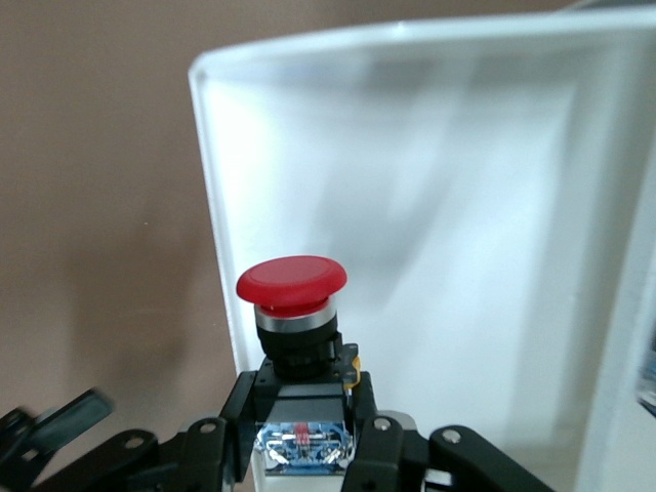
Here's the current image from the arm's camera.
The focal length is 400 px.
camera distance: the red cap at [293, 282] less than the white tray at [442, 205]?
1: No 2: Yes
2

camera distance: the point at [17, 139] less than the point at [422, 442]?
1: Yes 2: No
2

camera distance: the point at [457, 440] less than the point at [78, 60]?
1: No 2: Yes
2

